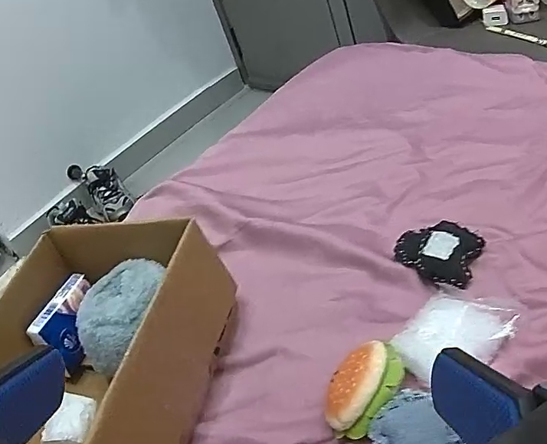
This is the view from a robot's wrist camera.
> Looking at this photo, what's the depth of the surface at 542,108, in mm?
523 mm
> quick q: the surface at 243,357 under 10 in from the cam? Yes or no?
no
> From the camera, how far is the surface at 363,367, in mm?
332 mm
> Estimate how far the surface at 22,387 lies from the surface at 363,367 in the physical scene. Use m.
0.254 m
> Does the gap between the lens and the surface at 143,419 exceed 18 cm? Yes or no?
yes
